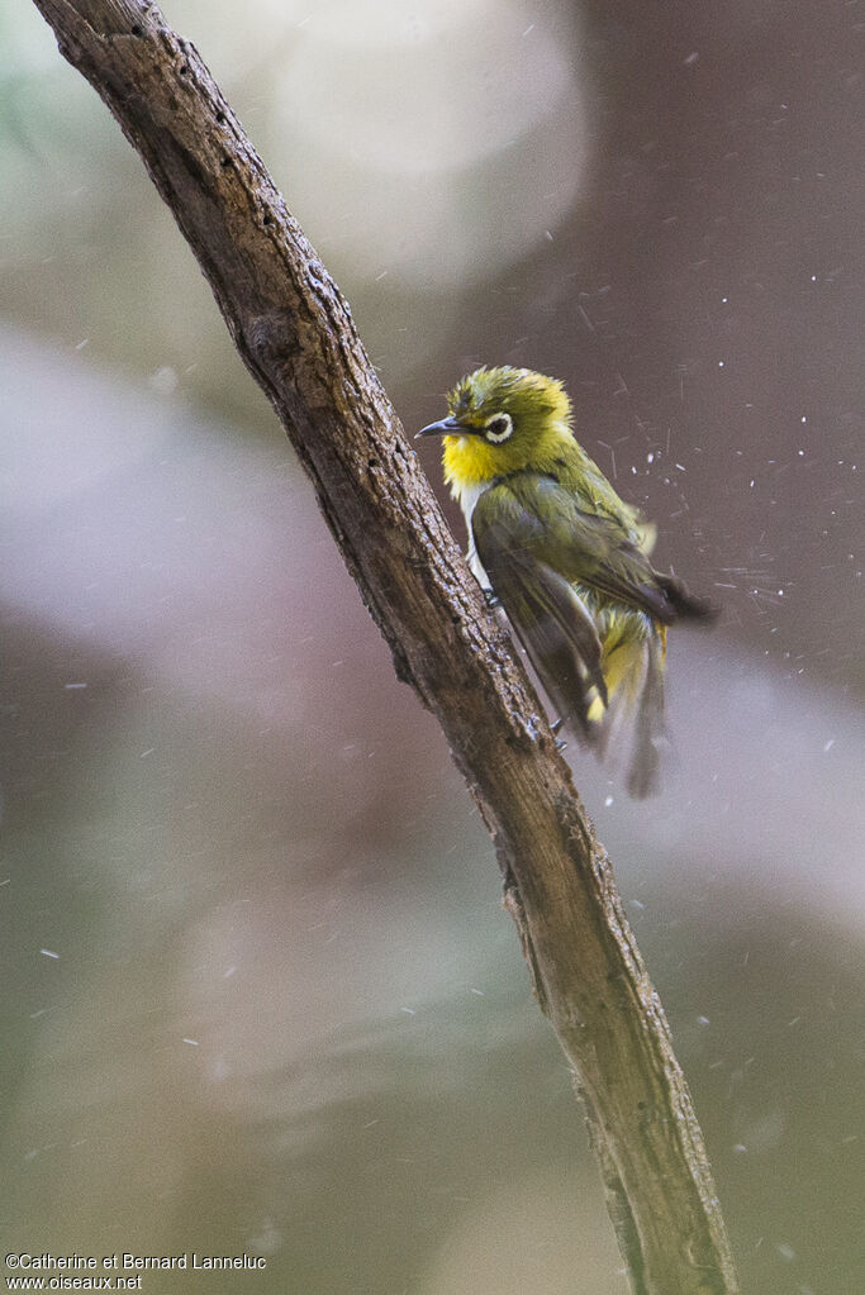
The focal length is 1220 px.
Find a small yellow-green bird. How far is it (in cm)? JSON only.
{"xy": [565, 556], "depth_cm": 24.6}
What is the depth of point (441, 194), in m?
0.29
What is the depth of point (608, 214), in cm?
28.8
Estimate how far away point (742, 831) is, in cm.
29.9
